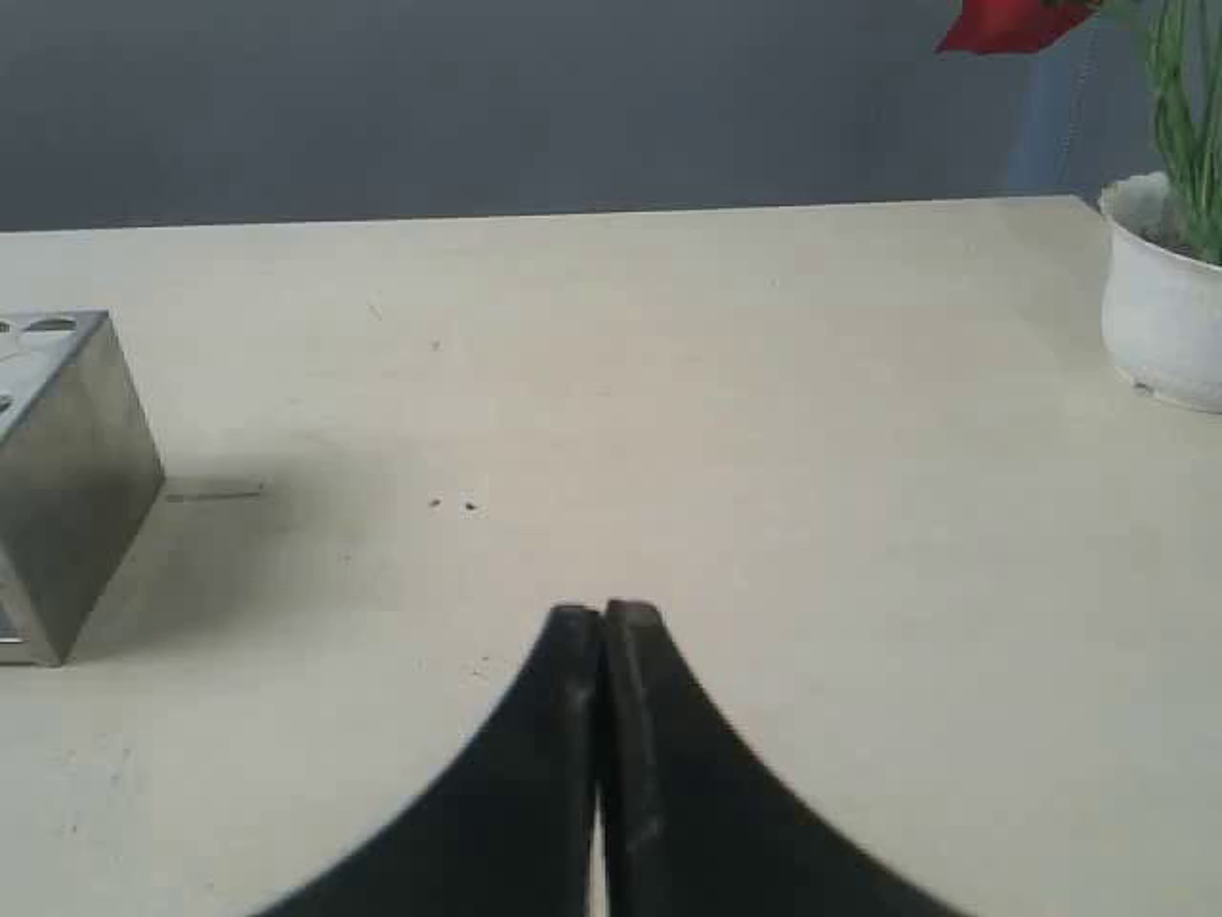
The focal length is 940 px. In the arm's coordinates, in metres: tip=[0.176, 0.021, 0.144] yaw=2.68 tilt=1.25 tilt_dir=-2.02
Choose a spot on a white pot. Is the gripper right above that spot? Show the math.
White pot: at (1165, 287)
Spot straight below the gripper: below the image
Gap right in the image ≈ 0.258 m
Gap up in the image ≈ 0.308 m
Image right, in the arm's axes = (cos(yaw), sin(yaw)) = (cos(2.68), sin(2.68)) = (-0.895, 0.445)
Image up, in the arm's axes = (-sin(yaw), cos(yaw)) = (-0.445, -0.895)
Move = gap right × image right + gap up × image up = 0.258 × (-0.895, 0.445) + 0.308 × (-0.445, -0.895) = (-0.368, -0.161) m
Target = tip + move = (0.176, 0.021) + (-0.368, -0.161) = (-0.192, -0.140) m
Distance to move = √((-0.368)² + (-0.161)²) = 0.402 m
Lined up (within 0.02 m)? 0.402 ≥ 0.02, so no
